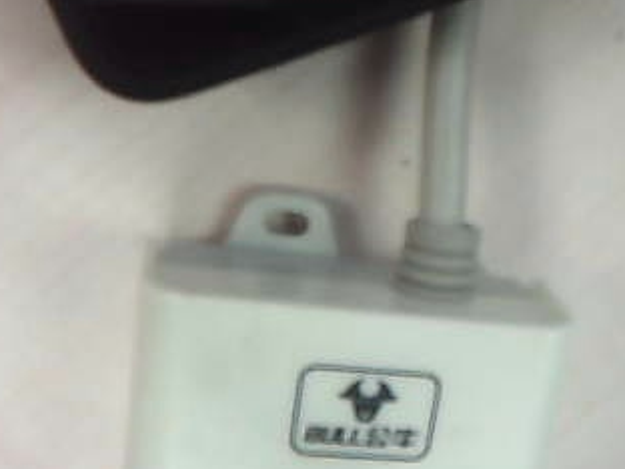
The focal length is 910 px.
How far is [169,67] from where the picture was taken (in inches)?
4.33

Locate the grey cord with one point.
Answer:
(447, 113)

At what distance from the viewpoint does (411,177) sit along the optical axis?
144 mm

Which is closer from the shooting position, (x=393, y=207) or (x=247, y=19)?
(x=247, y=19)

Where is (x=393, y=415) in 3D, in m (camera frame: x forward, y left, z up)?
(0.116, -0.010, -0.024)

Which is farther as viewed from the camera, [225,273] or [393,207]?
[393,207]

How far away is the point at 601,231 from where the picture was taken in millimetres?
149

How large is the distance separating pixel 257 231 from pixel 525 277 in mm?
46

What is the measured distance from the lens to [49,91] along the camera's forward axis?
0.137 m

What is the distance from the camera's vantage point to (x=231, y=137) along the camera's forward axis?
140mm

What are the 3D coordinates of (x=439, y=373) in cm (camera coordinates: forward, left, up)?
(11.6, -1.6, -1.8)

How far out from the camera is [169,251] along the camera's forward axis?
0.448ft

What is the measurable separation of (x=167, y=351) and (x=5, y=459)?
0.057 m

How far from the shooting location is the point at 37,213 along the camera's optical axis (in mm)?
142

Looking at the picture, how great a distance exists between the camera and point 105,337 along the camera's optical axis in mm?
148

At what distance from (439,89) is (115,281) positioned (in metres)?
0.058

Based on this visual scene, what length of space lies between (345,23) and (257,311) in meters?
0.037

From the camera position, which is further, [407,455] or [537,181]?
[537,181]
